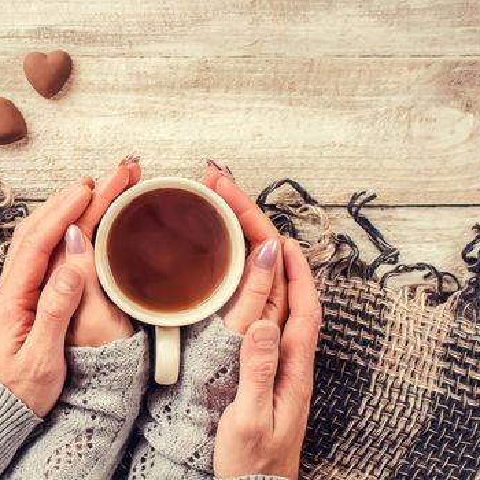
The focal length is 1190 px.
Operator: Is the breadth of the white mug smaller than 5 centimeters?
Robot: Nope.
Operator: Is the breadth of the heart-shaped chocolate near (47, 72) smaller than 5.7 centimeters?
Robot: Yep.
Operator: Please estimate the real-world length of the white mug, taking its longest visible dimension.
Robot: 12.2 centimeters.
